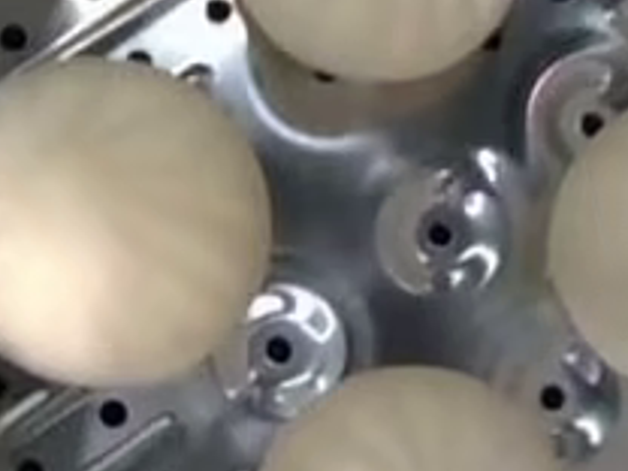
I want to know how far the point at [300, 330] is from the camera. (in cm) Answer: Estimated at 25.6 cm.
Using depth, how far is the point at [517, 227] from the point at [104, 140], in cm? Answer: My estimate is 10.8 cm.
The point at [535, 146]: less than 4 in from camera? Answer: Nope.
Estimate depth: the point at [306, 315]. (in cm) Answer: Depth: 25.7 cm.
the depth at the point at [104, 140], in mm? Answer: Its depth is about 214 mm.
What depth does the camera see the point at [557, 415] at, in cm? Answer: Estimated at 25.3 cm.
